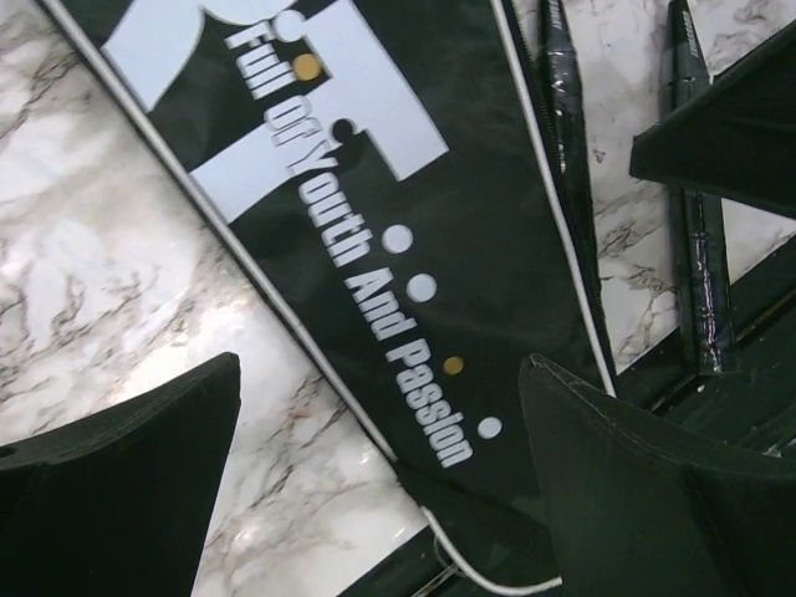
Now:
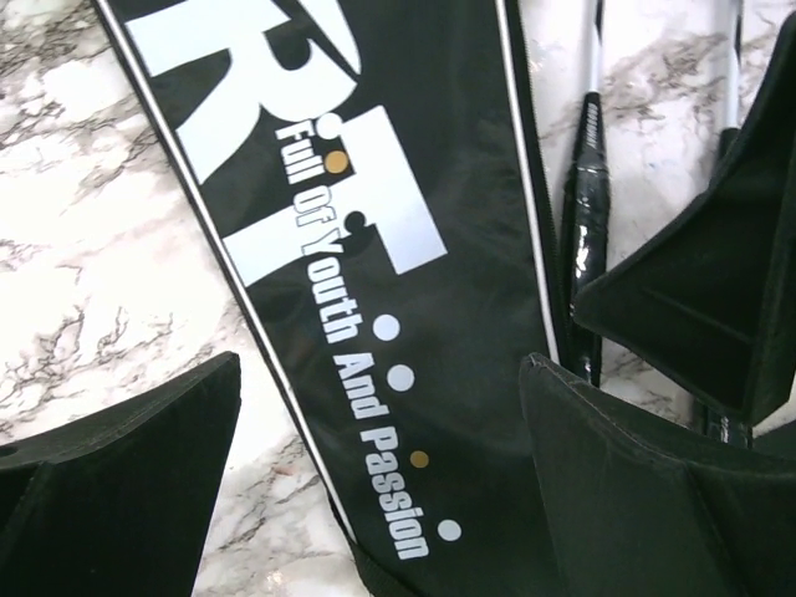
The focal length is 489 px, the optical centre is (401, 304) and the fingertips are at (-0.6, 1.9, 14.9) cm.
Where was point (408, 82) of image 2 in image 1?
out of view
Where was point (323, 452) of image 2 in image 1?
[348, 380]
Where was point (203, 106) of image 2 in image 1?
[129, 15]
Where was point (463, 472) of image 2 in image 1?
[496, 368]
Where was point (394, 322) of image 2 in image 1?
[406, 231]
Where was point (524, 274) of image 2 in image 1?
[526, 161]
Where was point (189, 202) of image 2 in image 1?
[137, 136]
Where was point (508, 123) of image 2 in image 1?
[486, 3]
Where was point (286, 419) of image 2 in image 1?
[297, 360]
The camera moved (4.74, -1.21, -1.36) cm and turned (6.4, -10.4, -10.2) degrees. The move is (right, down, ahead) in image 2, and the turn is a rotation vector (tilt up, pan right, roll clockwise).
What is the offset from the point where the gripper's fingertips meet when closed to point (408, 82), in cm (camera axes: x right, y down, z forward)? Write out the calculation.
Same point in image 1: out of view, so can't triangulate
Depth ≈ 23.5 cm
Right of the camera = (x - centre x) * depth / focal length = (408 - 401) * 23.5 / 489 = 0.3 cm
Down from the camera = (y - centre y) * depth / focal length = (82 - 304) * 23.5 / 489 = -10.7 cm
From the fingertips = (right, down, depth) - fingertips = (0.3, -10.7, 23.5) - (-0.6, 1.9, 14.9) = (0.9, -12.6, 8.6) cm
Is that point where the fingertips would close? no
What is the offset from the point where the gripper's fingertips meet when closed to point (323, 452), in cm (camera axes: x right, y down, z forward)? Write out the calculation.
Same point in image 1: (348, 380)
Lens distortion: small
Without the rotation = (348, 380) rotated by (-6.4, 10.4, 10.2) degrees = (419, 433)
Shift in x = 419 - 323 = 96 px
Pixels from centre = 419 - 401 = 18 px
Depth = (focal length * move right - pixels from centre * move ahead) / shift = (489 * 4.74 - 18 * (-1.36)) / 96 = (2317.86 - (-24.48)) / 96 = 2342.34 / 96 = 24.4 cm
Right of the camera = (x - centre x) * depth / focal length = (323 - 401) * 24.4 / 489 = -3.9 cm
Down from the camera = (y - centre y) * depth / focal length = (452 - 304) * 24.4 / 489 = 7.4 cm
From the fingertips = (right, down, depth) - fingertips = (-3.9, 7.4, 24.4) - (-0.6, 1.9, 14.9) = (-3.3, 5.5, 9.5) cm
Is that point where the fingertips would close? no
